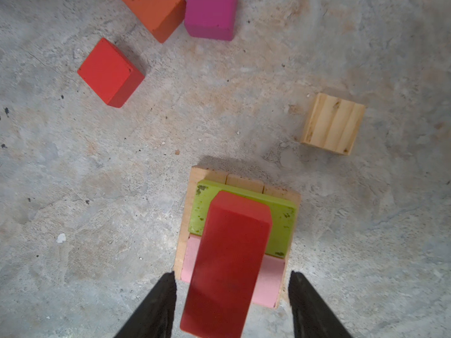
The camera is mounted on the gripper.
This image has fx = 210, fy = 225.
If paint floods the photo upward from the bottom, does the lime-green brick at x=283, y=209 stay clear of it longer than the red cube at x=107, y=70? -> No.
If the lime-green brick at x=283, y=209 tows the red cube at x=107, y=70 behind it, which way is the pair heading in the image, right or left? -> Right.
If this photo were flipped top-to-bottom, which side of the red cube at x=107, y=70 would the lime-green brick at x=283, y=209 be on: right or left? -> Right.
